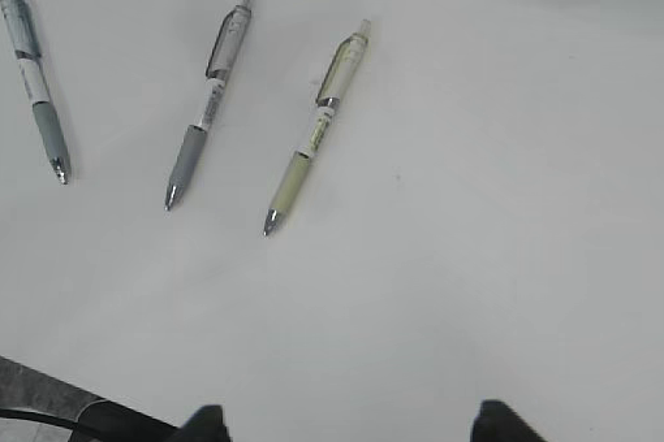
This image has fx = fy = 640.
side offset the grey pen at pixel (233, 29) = Left: 2.5in
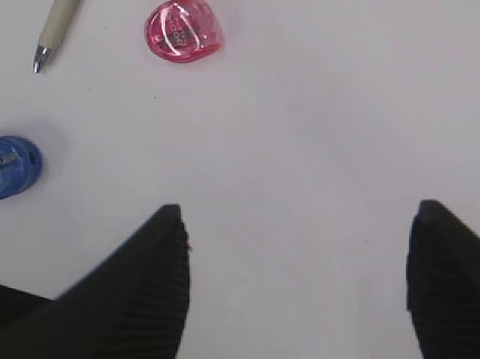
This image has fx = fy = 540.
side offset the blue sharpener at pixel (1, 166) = Left: 6.5in
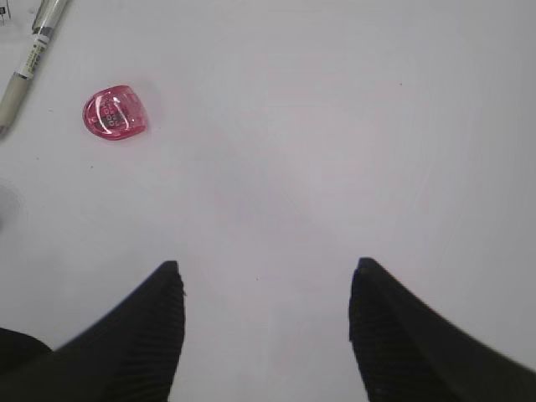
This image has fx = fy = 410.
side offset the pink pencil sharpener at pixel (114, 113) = Left: 4.2in
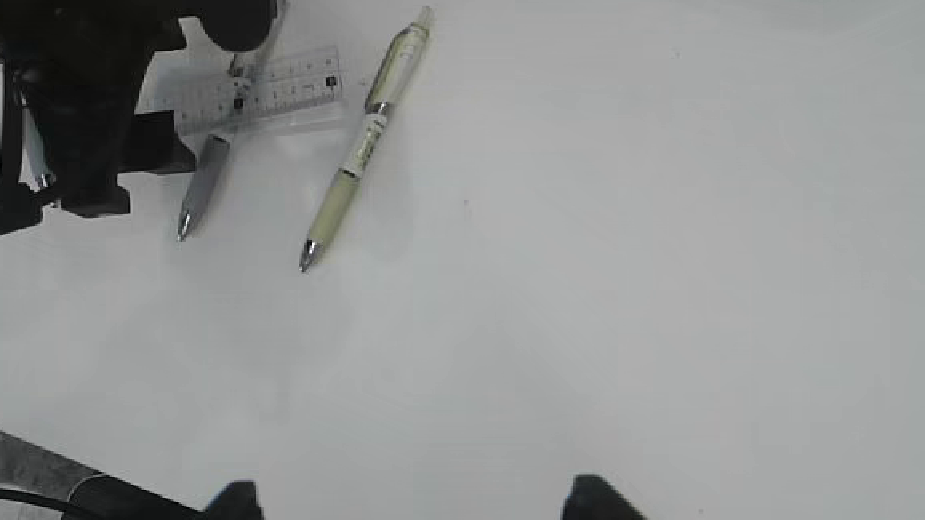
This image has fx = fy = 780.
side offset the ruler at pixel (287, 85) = Left: 2.2in
